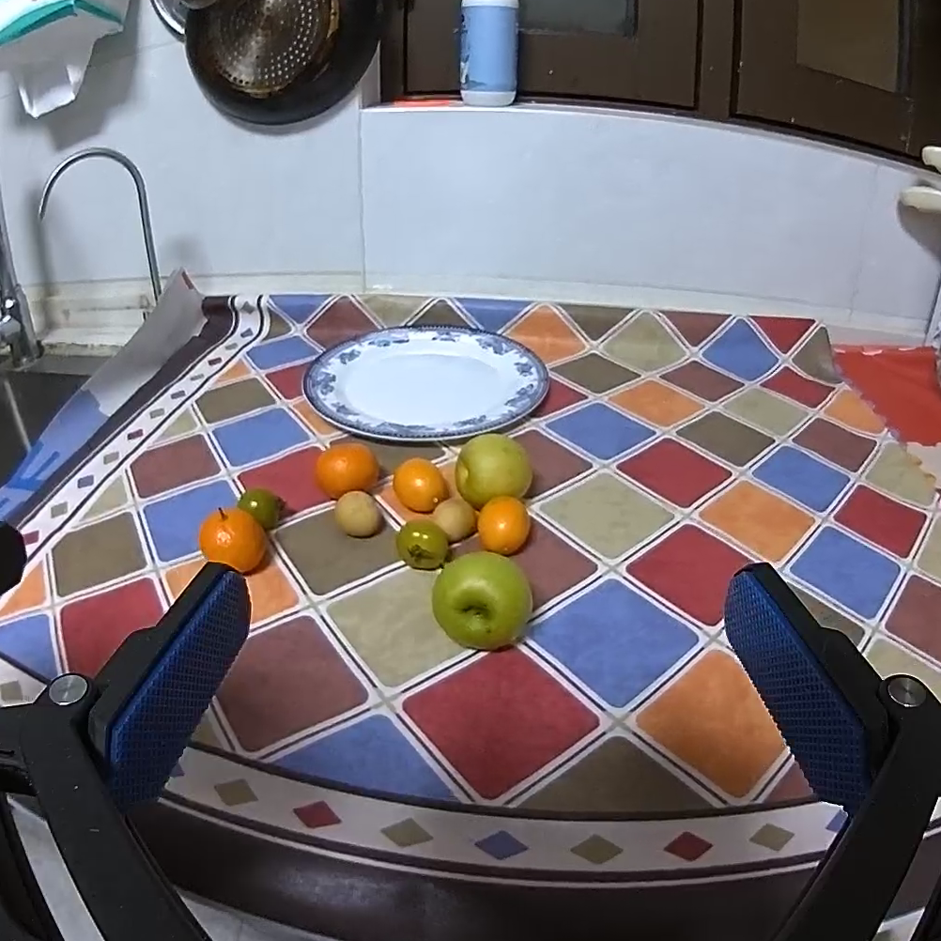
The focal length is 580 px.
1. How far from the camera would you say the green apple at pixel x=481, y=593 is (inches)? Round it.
It's roughly 10 in from the lens.
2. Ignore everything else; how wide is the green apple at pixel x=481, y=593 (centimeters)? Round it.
It's about 5 cm across.
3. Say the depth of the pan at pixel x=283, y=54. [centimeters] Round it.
Somewhere near 48 cm.
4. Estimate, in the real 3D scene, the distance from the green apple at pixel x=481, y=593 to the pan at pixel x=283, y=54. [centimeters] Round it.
Straight line: 52 cm.
